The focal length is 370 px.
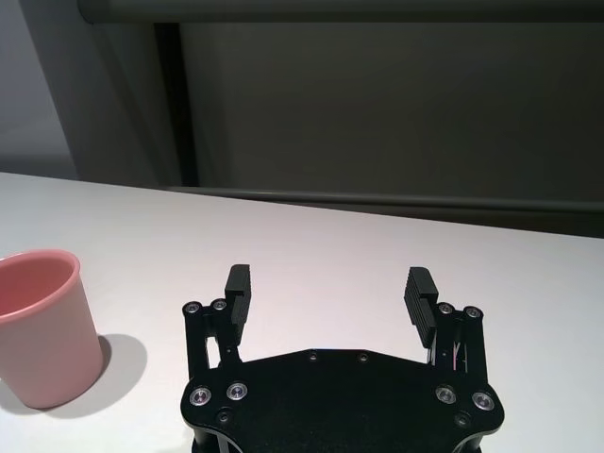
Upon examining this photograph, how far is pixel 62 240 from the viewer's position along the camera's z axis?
41.2cm

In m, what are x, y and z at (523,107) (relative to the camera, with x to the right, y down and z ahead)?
(0.490, -0.276, 0.825)

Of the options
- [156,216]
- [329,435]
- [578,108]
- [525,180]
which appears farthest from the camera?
[525,180]

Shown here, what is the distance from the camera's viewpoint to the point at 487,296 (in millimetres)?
326

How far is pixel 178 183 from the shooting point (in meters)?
1.020

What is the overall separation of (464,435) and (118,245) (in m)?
0.391

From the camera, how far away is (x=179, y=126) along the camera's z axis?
96.3 centimetres

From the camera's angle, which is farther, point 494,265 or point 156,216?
point 156,216

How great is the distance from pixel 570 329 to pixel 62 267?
0.377 m

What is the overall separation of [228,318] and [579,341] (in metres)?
0.280

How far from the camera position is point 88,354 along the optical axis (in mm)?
242

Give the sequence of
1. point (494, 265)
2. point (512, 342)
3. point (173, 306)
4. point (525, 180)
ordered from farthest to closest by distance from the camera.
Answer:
point (525, 180) > point (494, 265) > point (173, 306) > point (512, 342)

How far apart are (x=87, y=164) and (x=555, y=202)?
35.00 inches

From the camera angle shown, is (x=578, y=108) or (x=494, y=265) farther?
(x=578, y=108)

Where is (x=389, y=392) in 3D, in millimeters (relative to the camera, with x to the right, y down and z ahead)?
(24, 46, 105)

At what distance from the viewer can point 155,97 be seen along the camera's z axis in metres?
0.869

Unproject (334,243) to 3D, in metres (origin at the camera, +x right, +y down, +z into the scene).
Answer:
(0.033, 0.014, 0.401)

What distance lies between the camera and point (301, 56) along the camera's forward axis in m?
0.816

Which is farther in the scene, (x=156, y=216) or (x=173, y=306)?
(x=156, y=216)

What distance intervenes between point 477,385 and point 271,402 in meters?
0.059

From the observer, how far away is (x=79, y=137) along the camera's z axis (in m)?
0.623

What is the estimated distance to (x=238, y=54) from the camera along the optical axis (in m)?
0.829

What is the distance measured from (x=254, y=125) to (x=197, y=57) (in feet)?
0.651
